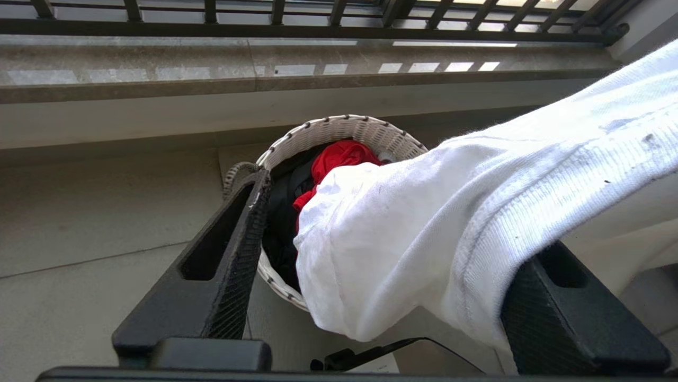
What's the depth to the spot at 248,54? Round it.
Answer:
Roughly 76 centimetres.
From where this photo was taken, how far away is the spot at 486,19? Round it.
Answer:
Roughly 98 centimetres.
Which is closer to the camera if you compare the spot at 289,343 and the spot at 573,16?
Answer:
The spot at 289,343.
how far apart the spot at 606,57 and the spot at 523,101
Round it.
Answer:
Roughly 32 centimetres.
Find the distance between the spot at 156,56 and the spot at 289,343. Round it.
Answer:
Roughly 69 centimetres.
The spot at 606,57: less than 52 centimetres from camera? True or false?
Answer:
False.
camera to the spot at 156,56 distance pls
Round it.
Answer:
Roughly 69 centimetres.
